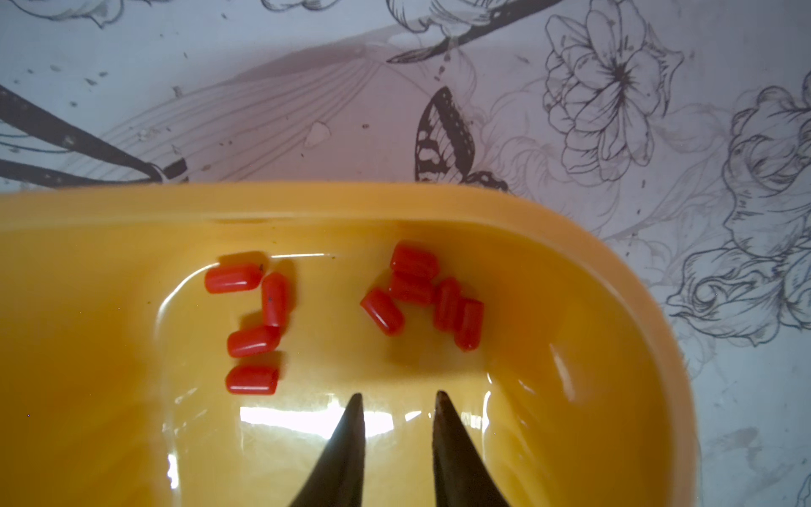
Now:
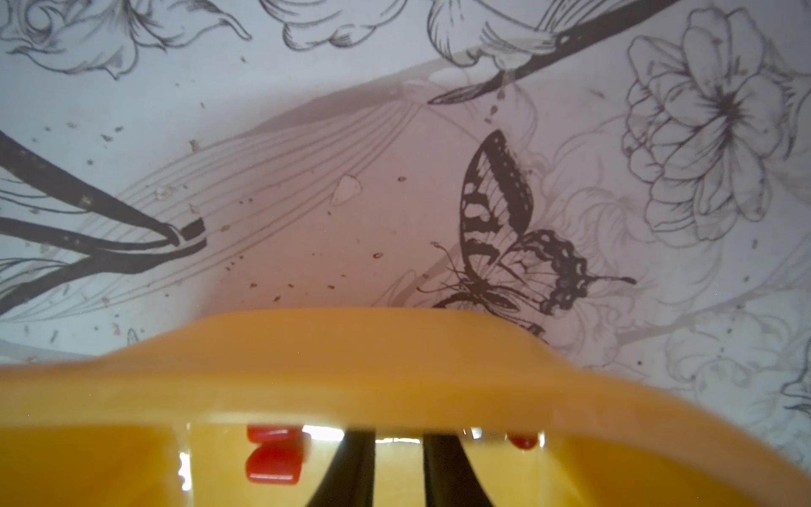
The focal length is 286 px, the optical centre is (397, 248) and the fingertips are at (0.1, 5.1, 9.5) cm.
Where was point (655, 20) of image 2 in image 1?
[565, 3]
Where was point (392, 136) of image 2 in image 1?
[357, 88]
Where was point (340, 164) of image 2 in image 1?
[312, 112]
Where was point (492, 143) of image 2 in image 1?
[441, 98]
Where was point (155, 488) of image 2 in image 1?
[137, 409]
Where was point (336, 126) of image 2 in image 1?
[308, 78]
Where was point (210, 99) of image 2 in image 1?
[192, 50]
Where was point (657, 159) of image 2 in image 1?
[570, 114]
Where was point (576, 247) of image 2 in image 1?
[509, 186]
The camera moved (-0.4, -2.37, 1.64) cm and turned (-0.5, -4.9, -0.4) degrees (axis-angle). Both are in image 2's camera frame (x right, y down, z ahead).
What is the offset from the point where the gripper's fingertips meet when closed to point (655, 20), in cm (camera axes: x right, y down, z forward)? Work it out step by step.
Same point in image 1: (565, 3)
Lens distortion: small
Corrected for the turn = (565, 3) rotated by (0.5, 4.9, 0.4) degrees = (603, -14)
Parallax in x = 603 − 655 = -52 px
Pixels from centre = 603 − 397 = 206 px
Depth = (focal length × move right − pixels from centre × move ahead) / parallax = (286 × (-0.4) − 206 × 1.64) / (-52) = (-114.4 − 337.84) / (-52) = -452.24 / (-52) = 8.7 cm
Right of the camera ≈ 7.9 cm
Down from the camera ≈ -6.5 cm
Offset = (right, down, depth) − fingertips = (7.9, -6.5, 8.7) − (0.1, 5.1, 9.5) = (7.8, -11.6, -0.8) cm
Between the fingers? no
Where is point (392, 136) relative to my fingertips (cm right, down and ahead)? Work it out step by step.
Same point in image 1: (357, 88)
Lens distortion: small, but non-square pixels can throw off triangulation
Depth by eye ≈ 9.3 cm
Right of the camera ≈ -0.2 cm
Down from the camera ≈ -3.4 cm
Offset = (right, down, depth) − fingertips = (-0.2, -3.4, 9.3) − (0.1, 5.1, 9.5) = (-0.3, -8.5, -0.2) cm
Between the fingers? no
